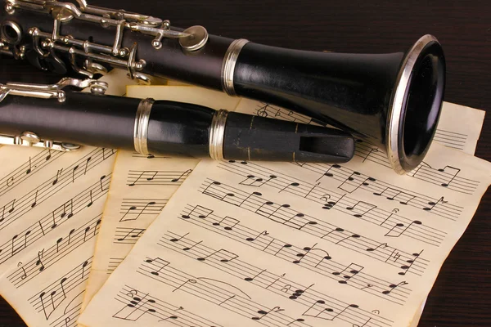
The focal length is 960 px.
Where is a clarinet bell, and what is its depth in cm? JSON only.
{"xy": [354, 92], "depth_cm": 47.4}
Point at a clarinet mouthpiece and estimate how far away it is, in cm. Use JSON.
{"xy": [284, 141], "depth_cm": 48.7}
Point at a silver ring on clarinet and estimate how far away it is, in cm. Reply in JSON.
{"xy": [142, 126], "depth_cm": 49.8}
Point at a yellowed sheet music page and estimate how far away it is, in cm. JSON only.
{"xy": [446, 133], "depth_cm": 51.3}
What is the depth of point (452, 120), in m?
0.517
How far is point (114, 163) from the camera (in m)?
0.518
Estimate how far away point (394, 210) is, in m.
0.485
